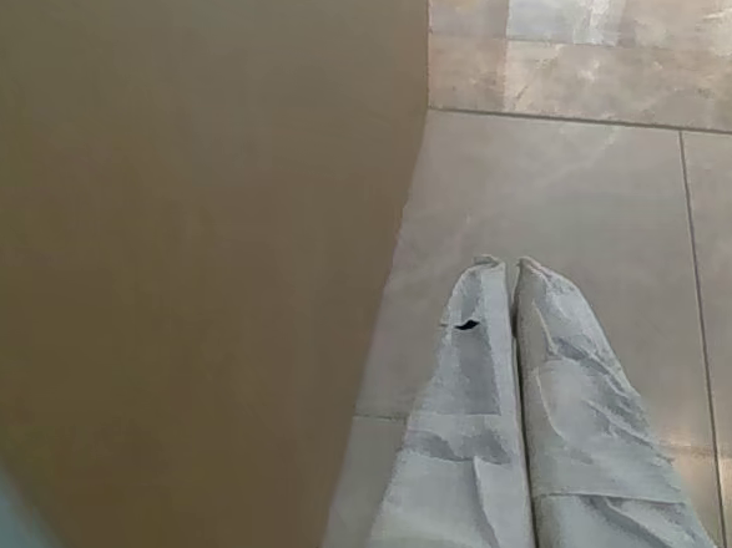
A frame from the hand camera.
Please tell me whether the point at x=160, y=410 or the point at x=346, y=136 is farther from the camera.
The point at x=346, y=136.

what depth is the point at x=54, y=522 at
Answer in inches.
Roughly 12.1 inches.

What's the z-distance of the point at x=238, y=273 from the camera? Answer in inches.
Roughly 19.1 inches.

